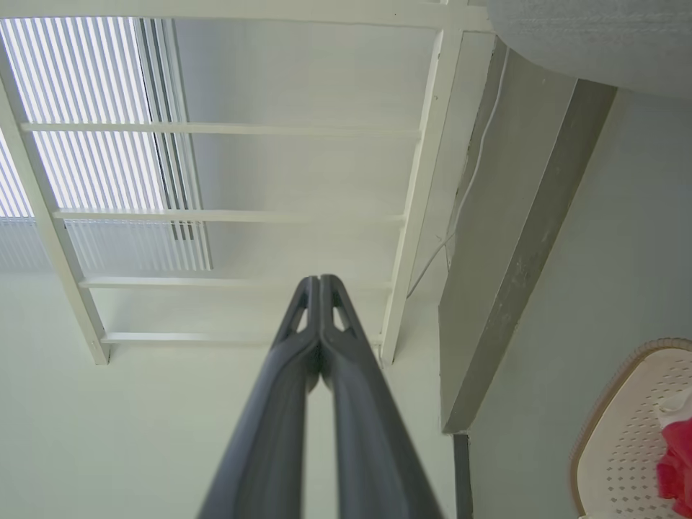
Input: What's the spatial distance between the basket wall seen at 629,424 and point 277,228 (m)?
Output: 0.843 metres
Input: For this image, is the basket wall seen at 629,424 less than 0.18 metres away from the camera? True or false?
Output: False
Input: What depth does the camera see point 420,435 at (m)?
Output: 1.028 metres
